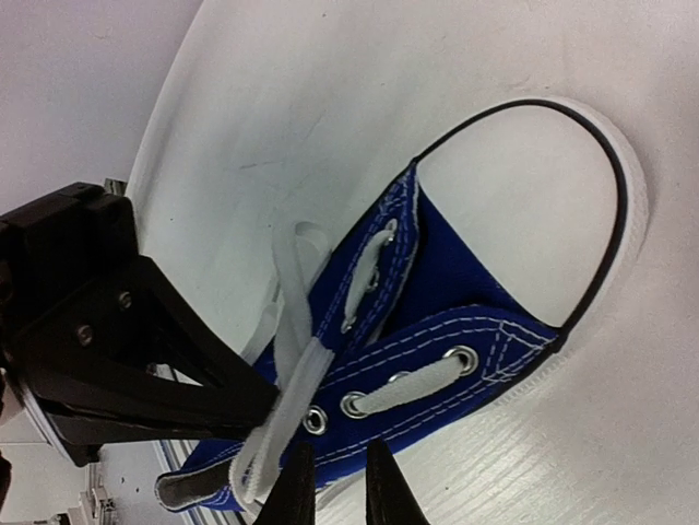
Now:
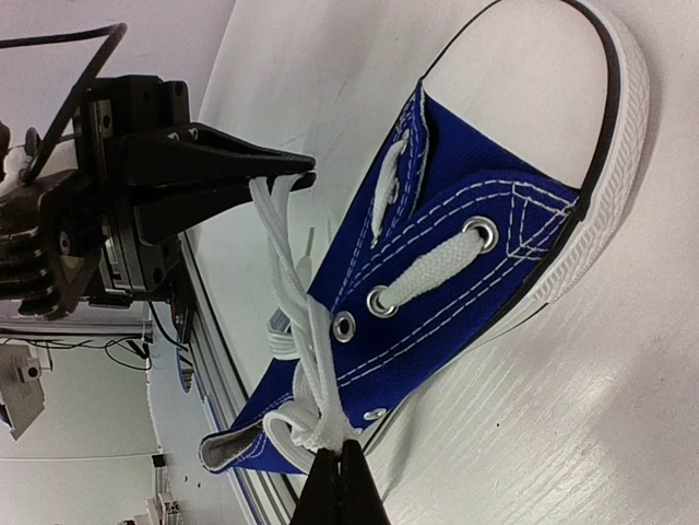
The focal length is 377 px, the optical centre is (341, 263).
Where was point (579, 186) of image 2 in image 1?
[560, 325]
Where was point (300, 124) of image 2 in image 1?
[265, 151]
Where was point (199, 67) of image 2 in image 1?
[161, 57]
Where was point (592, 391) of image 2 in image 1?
[536, 472]
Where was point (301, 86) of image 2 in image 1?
[270, 109]
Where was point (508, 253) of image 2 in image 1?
[483, 376]
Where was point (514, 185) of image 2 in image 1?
[503, 323]
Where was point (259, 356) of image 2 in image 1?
hidden
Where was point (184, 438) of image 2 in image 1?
hidden
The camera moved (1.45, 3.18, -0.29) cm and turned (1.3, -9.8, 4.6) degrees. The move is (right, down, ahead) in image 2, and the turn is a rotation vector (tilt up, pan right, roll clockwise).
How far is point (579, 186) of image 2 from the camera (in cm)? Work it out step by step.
Match in image 1: (560, 325)
Lens distortion: too large to triangulate
Depth by eye ~ 7.8 cm
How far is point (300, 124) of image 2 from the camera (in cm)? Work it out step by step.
Match in image 1: (265, 151)
Lens distortion: too large to triangulate
Depth by eye ~ 25.9 cm
